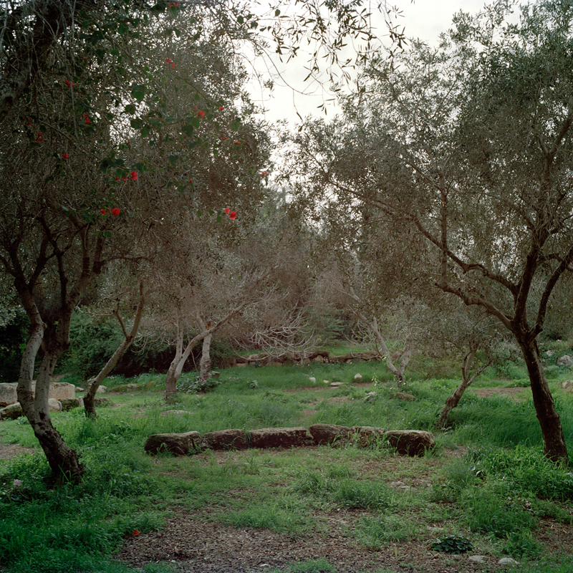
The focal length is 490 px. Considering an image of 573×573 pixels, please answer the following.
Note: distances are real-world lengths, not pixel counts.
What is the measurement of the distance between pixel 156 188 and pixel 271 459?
5.42 m

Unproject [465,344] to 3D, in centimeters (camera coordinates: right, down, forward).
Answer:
(417, 136, 1138)

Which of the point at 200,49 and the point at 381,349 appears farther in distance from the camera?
the point at 381,349

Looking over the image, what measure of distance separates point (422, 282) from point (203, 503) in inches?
179

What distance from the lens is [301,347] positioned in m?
24.2

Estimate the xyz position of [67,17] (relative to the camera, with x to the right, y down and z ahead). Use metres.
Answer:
(-2.05, -2.51, 4.58)

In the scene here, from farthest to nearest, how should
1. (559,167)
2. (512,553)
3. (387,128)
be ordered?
1. (387,128)
2. (559,167)
3. (512,553)

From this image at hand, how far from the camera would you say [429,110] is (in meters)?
7.11

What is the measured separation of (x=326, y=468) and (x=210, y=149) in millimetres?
5389

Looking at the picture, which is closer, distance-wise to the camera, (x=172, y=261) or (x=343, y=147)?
(x=172, y=261)

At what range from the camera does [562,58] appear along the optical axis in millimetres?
5980

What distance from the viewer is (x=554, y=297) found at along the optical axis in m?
9.01

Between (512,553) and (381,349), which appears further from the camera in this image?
(381,349)

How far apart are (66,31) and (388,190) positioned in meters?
4.59

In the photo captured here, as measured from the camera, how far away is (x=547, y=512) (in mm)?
6215

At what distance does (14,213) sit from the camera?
22.1 ft

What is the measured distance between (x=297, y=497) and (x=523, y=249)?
490cm

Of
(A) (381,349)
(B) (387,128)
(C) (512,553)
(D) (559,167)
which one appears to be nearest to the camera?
(C) (512,553)

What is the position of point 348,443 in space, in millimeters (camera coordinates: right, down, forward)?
(1249, 3169, 9867)

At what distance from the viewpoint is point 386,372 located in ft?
71.4

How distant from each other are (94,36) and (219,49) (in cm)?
295

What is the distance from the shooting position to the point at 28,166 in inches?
247

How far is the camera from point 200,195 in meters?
6.89
